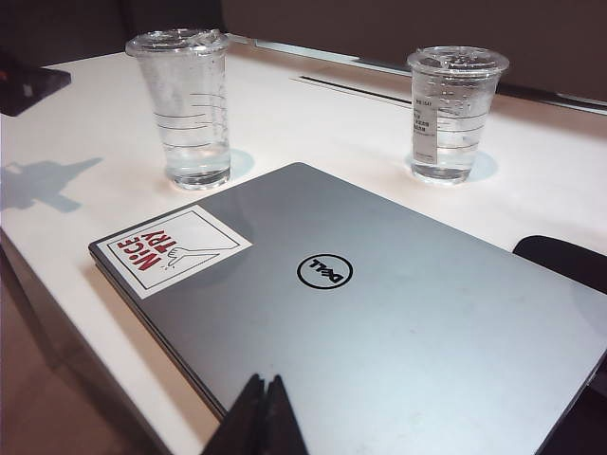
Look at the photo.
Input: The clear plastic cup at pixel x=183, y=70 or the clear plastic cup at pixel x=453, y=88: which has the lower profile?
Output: the clear plastic cup at pixel x=453, y=88
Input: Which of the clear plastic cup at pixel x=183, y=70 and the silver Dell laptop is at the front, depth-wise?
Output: the silver Dell laptop
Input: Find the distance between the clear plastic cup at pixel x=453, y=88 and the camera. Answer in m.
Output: 0.396 m
